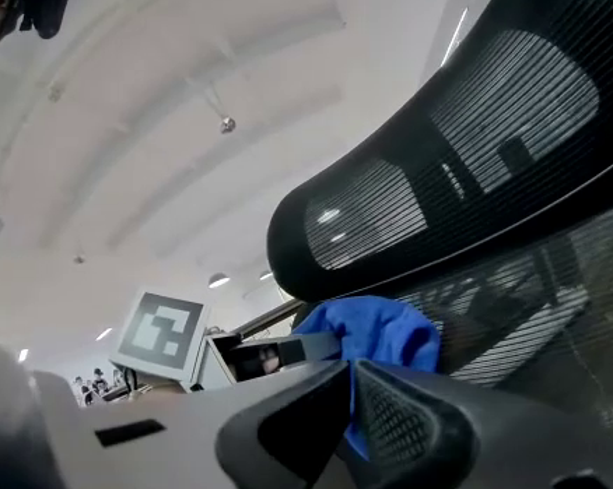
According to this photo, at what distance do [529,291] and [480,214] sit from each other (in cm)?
6.6

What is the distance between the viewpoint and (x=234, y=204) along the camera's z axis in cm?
466.9

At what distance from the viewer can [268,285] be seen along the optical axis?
7.089 metres

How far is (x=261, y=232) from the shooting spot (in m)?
6.007

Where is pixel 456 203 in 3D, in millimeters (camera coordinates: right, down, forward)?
(108, -32, 129)

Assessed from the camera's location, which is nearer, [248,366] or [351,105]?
[248,366]

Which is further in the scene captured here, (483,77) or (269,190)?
(269,190)

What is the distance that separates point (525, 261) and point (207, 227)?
537.5cm

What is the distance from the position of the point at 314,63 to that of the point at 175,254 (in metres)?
5.001

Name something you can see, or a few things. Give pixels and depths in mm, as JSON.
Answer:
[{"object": "cloth", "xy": [368, 329], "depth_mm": 176}]

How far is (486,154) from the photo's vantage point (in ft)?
0.348

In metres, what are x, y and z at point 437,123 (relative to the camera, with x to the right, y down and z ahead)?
(0.102, -0.103, 0.140)

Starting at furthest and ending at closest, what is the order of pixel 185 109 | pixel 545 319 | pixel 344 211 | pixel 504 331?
1. pixel 185 109
2. pixel 344 211
3. pixel 504 331
4. pixel 545 319

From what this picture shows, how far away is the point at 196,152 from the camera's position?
10.356ft

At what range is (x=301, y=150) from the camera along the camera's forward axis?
13.331ft

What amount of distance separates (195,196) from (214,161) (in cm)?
88.2

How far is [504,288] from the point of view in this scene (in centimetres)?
10.7

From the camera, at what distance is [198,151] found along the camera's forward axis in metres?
3.143
